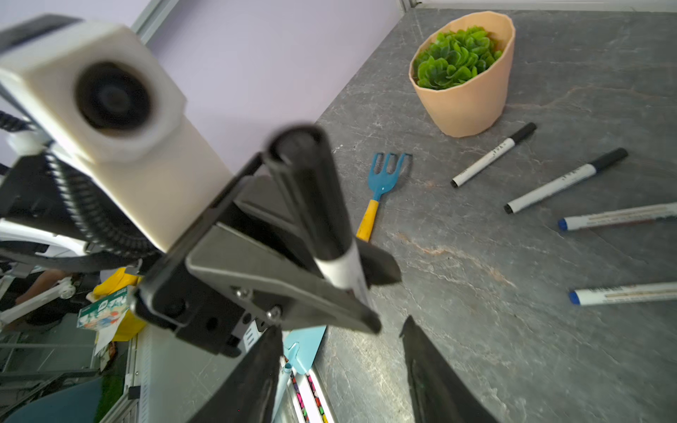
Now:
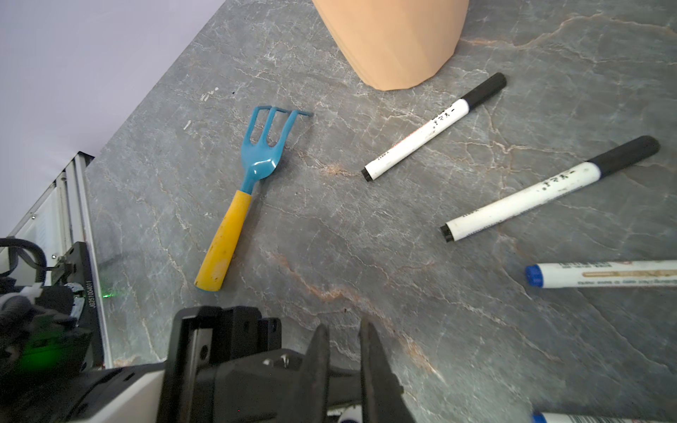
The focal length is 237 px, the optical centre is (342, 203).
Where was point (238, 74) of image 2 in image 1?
[356, 136]
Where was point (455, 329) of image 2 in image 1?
[519, 259]
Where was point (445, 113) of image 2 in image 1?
[500, 146]
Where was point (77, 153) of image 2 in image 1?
hidden
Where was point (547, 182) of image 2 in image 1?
[564, 176]
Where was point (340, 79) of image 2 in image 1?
[428, 133]
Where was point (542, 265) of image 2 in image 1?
[566, 218]
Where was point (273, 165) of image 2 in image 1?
[393, 184]
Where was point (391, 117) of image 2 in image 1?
[465, 151]
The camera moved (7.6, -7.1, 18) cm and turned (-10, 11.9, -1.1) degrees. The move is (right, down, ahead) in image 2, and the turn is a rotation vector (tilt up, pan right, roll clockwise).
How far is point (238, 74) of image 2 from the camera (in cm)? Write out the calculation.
Same point in image 1: (356, 136)
Lens distortion: small, but non-square pixels can throw off triangulation
Estimated depth ≈ 35.2 cm
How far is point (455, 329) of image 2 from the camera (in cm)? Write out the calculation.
Same point in image 1: (519, 259)
Lens distortion: small, but non-square pixels can throw off triangulation
Estimated depth ≈ 16.9 cm
